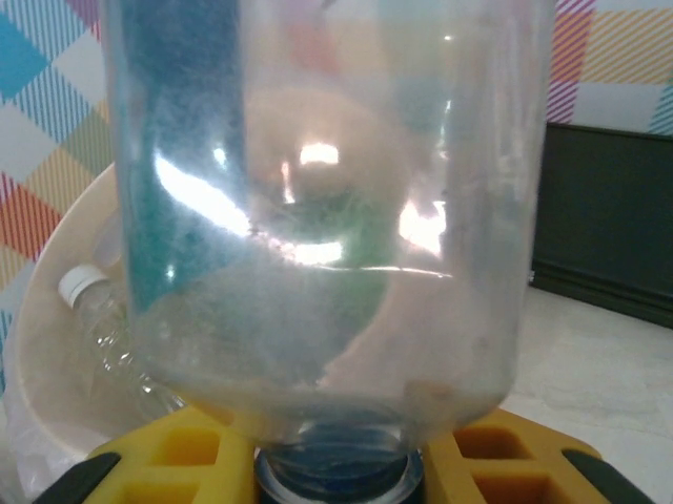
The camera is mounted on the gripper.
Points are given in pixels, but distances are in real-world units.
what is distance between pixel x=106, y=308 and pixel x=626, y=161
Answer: About 0.521 metres
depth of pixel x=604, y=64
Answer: About 0.483 metres
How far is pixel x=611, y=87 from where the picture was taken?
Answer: About 0.500 metres
